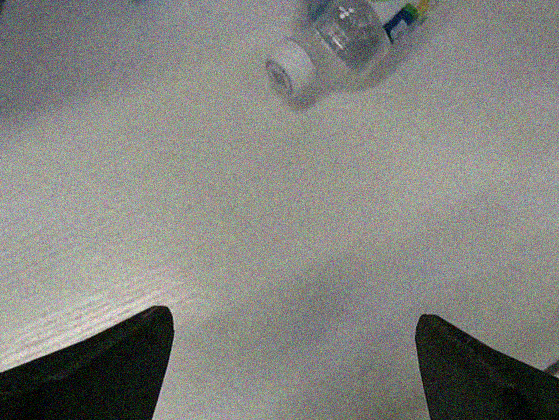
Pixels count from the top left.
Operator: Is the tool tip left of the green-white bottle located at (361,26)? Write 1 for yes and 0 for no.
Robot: 1
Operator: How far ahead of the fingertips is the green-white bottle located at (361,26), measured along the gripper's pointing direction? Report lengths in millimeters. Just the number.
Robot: 200
